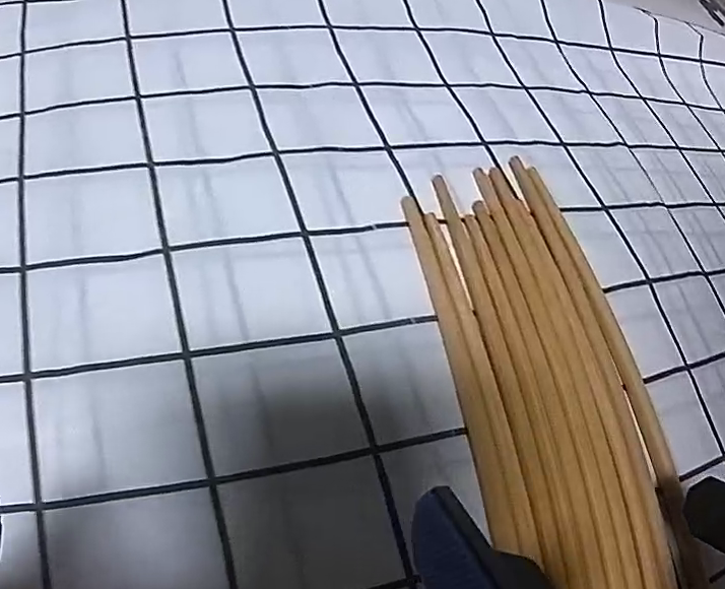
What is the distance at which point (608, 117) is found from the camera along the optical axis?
308 mm

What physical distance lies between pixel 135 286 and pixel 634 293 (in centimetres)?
19.1

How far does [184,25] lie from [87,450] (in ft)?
0.635

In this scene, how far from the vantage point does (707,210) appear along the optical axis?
11.47 inches

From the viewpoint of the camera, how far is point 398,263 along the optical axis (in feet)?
0.703

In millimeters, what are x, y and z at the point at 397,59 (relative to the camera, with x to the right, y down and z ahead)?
(21, -110, 280)

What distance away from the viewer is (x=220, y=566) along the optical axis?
0.145 meters

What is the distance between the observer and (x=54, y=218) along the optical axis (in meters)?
0.187

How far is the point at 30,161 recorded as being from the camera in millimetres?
197

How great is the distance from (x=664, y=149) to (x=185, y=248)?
263 mm

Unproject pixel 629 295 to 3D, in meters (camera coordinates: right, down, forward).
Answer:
(0.110, -0.001, 0.237)

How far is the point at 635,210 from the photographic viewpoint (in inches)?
10.58

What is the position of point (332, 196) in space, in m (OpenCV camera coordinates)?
(-0.010, -0.035, 0.224)

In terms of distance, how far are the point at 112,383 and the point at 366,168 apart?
4.98 inches

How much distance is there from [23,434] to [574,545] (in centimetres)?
16.4

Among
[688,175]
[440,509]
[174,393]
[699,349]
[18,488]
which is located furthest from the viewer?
[688,175]

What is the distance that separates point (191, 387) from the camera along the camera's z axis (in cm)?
17.0

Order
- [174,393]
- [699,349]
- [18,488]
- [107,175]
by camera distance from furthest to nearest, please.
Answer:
[699,349]
[107,175]
[174,393]
[18,488]

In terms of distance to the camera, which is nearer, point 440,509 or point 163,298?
point 440,509

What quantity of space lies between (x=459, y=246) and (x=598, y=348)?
0.063m

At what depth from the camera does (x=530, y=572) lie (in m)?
0.090

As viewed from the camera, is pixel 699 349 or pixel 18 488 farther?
pixel 699 349

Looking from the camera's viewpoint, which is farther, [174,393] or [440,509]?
[174,393]
